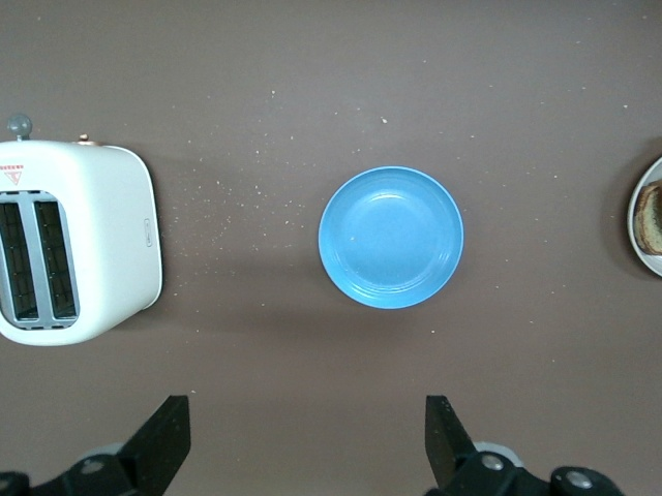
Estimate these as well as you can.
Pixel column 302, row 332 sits 60.1cm from the camera.
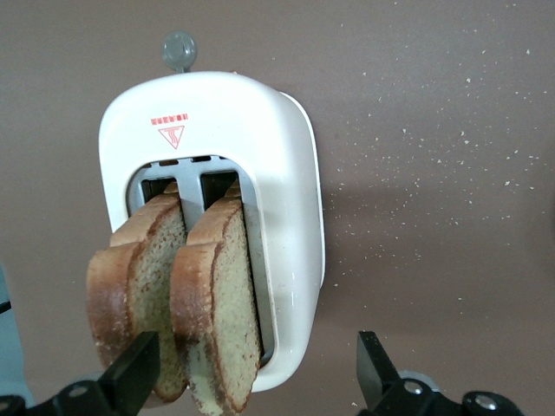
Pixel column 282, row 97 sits 24.8cm from the camera.
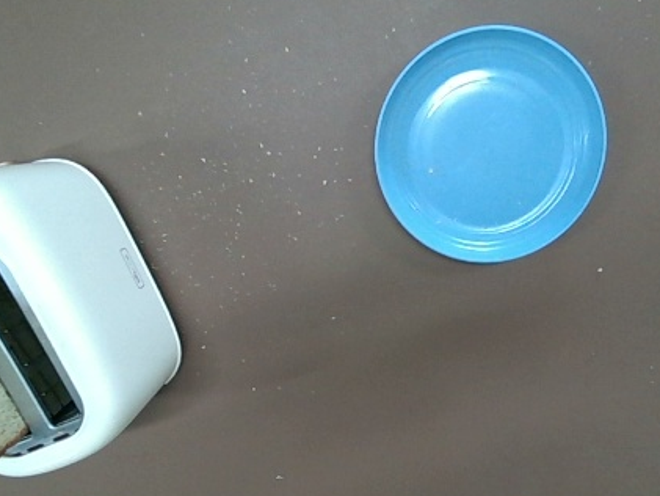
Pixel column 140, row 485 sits 62.6cm from the camera.
